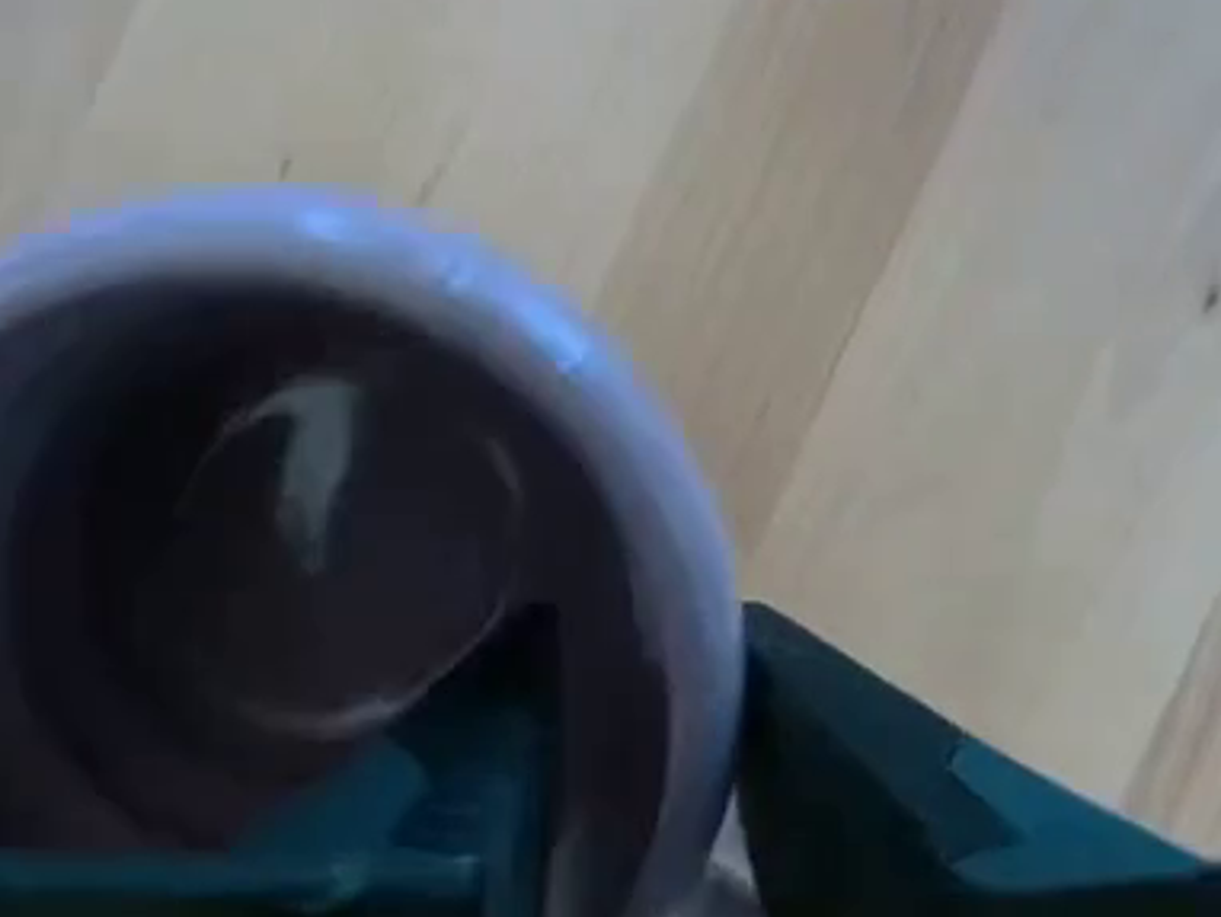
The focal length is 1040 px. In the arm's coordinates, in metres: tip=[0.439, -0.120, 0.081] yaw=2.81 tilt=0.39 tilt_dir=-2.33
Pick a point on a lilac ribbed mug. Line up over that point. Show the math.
Lilac ribbed mug: pixel (244, 448)
Going straight down, the gripper lands at: (635, 641)
Gap right in the image ≈ -0.049 m
Gap up in the image ≈ 0.021 m
Image right, in the arm's axes = (cos(yaw), sin(yaw)) = (cos(2.81), sin(2.81)) = (-0.946, 0.326)
Image up, in the arm's axes = (-sin(yaw), cos(yaw)) = (-0.326, -0.946)
Move = gap right × image right + gap up × image up = -0.049 × (-0.946, 0.326) + 0.021 × (-0.326, -0.946) = (0.040, -0.036) m
New position = tip + move = (0.439, -0.120) + (0.040, -0.036) = (0.479, -0.156) m
Distance to move = √(0.040² + (-0.036)²) = 0.054 m
Already lined up (within 0.02 m)? 0.054 ≥ 0.02, so no
